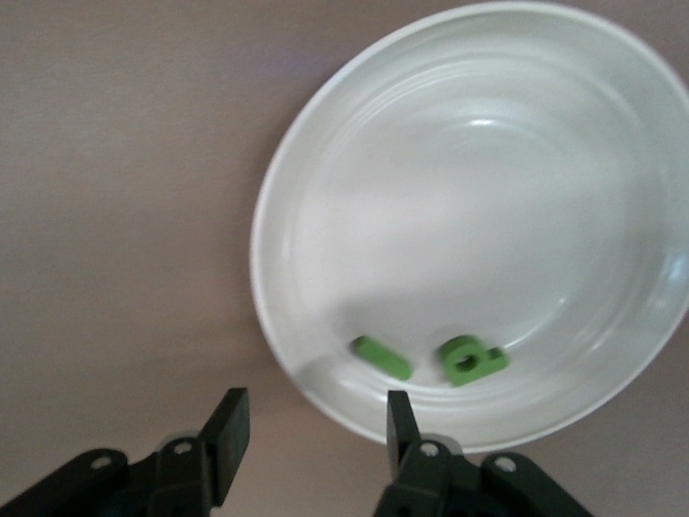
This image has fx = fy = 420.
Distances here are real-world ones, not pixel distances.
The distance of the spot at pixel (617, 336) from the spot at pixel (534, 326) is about 3.9 cm.
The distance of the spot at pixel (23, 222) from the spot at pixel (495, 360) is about 23.3 cm.
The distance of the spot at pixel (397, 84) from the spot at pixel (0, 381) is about 24.0 cm.
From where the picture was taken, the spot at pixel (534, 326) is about 21.2 cm away.
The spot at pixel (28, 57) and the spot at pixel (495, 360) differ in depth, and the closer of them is the spot at pixel (28, 57).
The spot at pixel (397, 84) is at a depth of 16.6 cm.
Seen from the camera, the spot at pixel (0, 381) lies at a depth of 20.9 cm.
